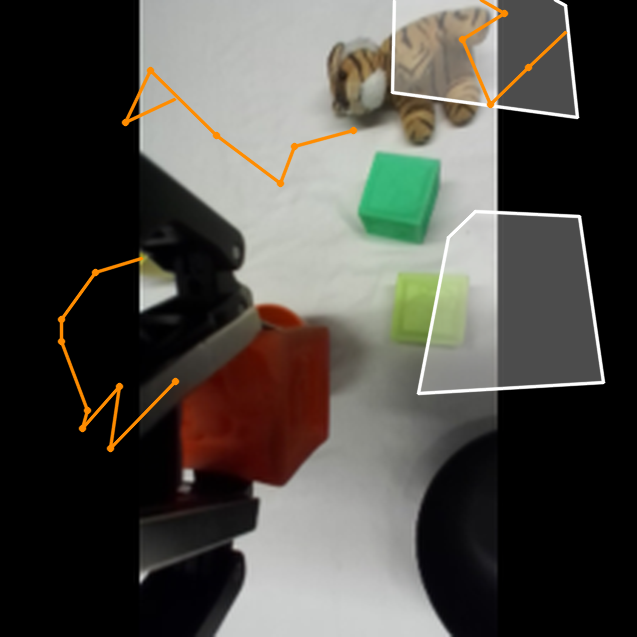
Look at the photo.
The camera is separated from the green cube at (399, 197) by 28.2 cm.
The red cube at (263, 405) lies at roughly 11.9 cm from the camera.
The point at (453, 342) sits 26.1 cm from the camera.
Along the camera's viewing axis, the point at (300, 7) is 38.2 cm out.
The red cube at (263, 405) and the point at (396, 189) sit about 23.1 cm from each other.
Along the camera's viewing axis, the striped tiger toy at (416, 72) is 26.7 cm out.
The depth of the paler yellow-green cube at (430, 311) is 27.0 cm.
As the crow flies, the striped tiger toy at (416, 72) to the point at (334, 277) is 17.8 cm.
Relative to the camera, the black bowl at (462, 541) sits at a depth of 28.4 cm.
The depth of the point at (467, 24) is 25.4 cm.
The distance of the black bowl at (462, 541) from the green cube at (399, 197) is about 28.8 cm.
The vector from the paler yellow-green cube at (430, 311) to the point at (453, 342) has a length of 2.9 cm.
